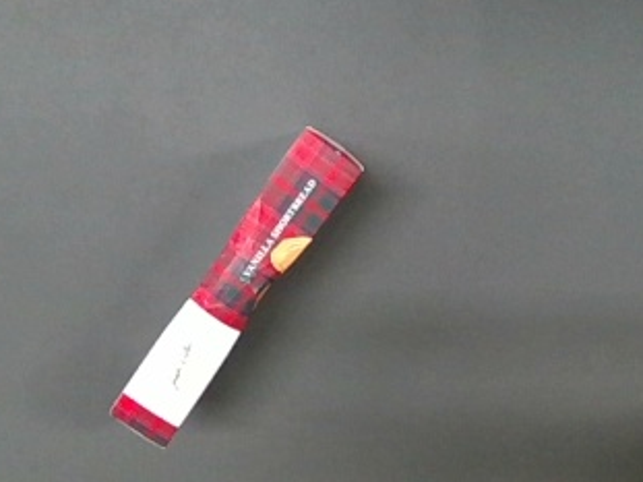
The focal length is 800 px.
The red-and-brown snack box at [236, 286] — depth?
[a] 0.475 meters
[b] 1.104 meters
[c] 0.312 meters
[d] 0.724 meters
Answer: [a]
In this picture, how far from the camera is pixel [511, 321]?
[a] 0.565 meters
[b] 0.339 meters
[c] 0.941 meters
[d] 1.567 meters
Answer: [a]
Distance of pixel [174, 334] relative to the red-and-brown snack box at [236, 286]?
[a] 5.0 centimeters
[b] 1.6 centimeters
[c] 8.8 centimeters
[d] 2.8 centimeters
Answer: [a]
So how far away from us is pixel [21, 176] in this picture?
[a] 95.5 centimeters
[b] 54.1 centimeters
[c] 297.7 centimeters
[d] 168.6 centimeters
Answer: [b]
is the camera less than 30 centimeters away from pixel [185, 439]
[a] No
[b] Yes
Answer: [a]
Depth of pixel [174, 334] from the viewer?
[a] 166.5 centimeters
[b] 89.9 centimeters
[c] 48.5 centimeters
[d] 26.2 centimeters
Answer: [c]
